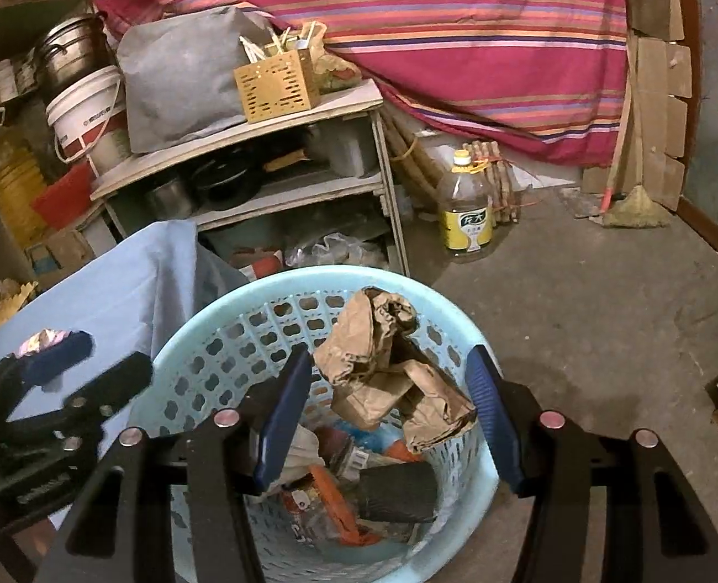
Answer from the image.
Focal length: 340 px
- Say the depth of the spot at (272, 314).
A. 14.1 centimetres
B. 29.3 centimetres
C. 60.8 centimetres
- B. 29.3 centimetres
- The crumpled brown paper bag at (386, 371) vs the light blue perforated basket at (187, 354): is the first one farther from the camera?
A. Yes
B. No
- B. No
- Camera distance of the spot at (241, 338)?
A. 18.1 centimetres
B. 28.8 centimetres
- B. 28.8 centimetres
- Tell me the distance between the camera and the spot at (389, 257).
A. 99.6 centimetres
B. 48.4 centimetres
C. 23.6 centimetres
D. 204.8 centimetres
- A. 99.6 centimetres
